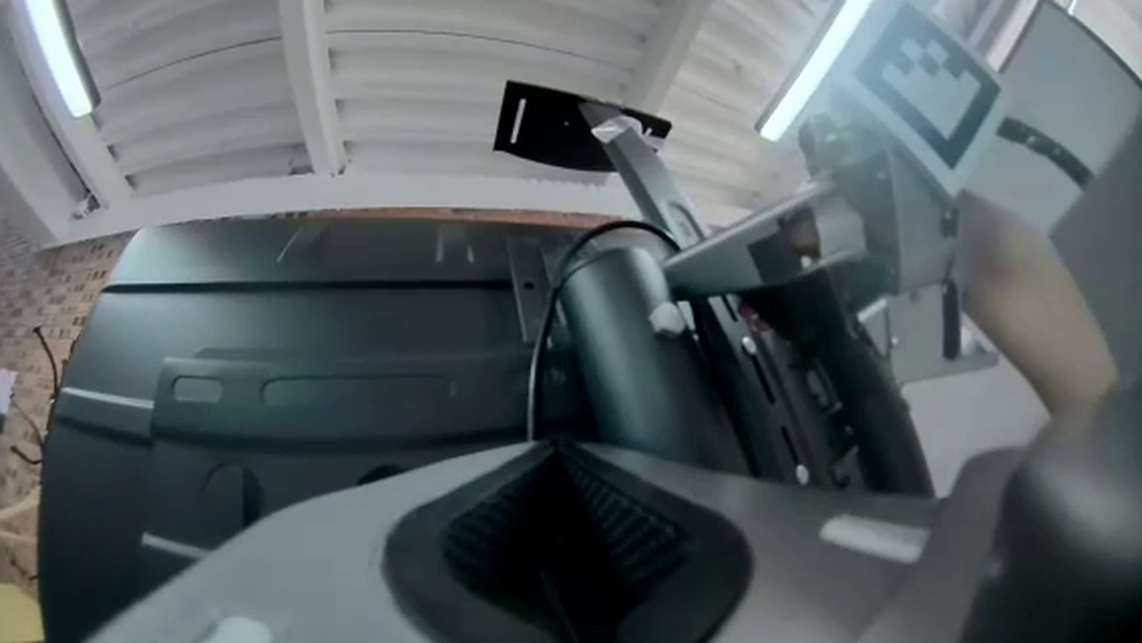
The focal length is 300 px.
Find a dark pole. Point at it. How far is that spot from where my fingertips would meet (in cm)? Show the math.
Where the fingertips would meet: pixel (559, 436), depth ~ 11.0 cm
Dark pole: pixel (634, 368), depth ~ 11.6 cm
Ahead = object depth - fingertip depth = 11.6 - 11.0 = 0.6 cm
Right of the fingertips ~ 3.0 cm
Down from the fingertips ~ -2.5 cm
Total distance = sqrt(ahead**2 + right**2 + down**2) = sqrt(0.6**2 + 3.0**2 + (-2.5)**2) = 4.0 cm
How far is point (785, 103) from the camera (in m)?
1.025
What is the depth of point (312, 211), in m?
1.060
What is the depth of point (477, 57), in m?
1.077
